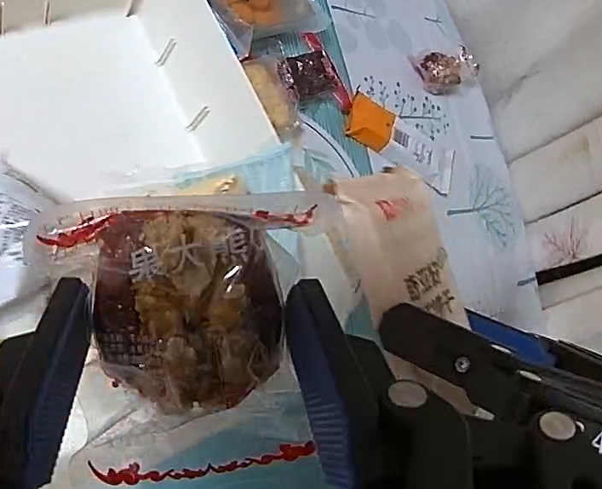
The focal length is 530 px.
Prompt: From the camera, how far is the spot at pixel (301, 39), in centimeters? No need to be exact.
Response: Approximately 44 cm.

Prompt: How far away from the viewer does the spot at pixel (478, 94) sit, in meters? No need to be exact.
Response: Its depth is about 0.59 m.

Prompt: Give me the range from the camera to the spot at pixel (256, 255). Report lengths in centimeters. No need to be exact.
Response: The spot at pixel (256, 255) sits about 11 cm away.

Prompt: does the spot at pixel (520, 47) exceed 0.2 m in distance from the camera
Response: Yes.

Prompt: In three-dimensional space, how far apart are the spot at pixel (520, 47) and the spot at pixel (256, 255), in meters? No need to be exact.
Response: Roughly 0.61 m in a straight line.

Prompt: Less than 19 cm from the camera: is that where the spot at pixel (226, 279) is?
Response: Yes.

